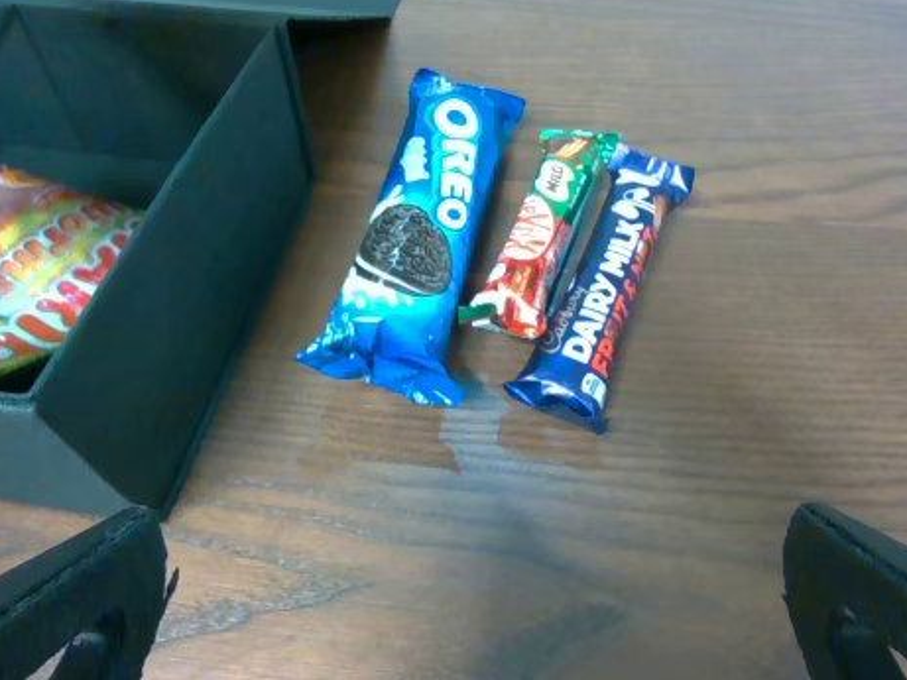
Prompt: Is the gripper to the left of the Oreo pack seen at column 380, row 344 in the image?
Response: no

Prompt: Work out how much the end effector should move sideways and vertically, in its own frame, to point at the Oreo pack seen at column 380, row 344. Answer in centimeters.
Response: 2.9 centimeters to the left and 2.4 centimeters down

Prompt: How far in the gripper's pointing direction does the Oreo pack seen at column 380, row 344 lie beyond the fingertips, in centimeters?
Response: 11.9 centimeters

